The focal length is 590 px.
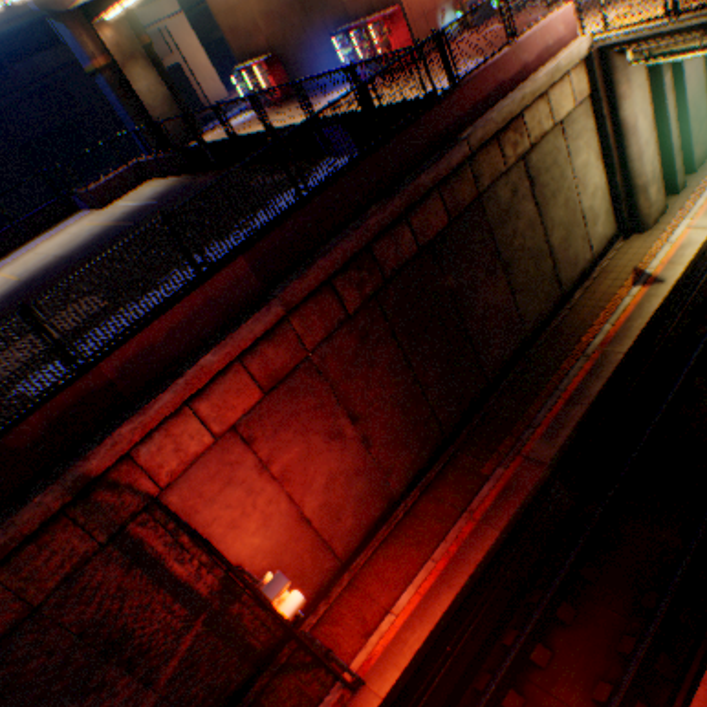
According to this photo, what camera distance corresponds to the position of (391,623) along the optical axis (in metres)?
11.8

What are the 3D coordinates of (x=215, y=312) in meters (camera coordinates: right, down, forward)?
(-2.36, -0.70, 10.59)

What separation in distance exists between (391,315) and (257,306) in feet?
10.8

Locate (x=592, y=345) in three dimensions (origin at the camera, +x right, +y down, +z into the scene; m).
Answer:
(6.59, -0.20, 15.47)

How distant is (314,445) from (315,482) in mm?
832

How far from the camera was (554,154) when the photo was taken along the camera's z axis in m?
15.9

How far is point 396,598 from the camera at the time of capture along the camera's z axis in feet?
40.1

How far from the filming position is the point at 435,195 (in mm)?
13207

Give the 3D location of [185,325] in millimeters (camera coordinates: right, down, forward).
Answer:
(-2776, -455, 10299)

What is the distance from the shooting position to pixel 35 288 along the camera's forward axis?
66.3 ft

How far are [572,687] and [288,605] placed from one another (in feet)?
18.3

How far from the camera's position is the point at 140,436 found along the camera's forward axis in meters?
9.72

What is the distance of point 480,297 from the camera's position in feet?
48.7

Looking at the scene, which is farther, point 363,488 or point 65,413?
point 363,488

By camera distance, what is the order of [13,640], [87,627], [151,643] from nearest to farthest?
[13,640] < [87,627] < [151,643]

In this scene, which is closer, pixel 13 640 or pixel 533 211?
pixel 13 640

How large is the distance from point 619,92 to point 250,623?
1667 cm

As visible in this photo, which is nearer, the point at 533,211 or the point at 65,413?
the point at 65,413

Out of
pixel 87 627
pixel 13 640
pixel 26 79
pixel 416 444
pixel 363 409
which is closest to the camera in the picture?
pixel 13 640

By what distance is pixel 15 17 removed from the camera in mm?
36009

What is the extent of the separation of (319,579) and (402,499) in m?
2.69

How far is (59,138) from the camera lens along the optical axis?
41250mm

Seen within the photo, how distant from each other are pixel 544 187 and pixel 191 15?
4082 cm
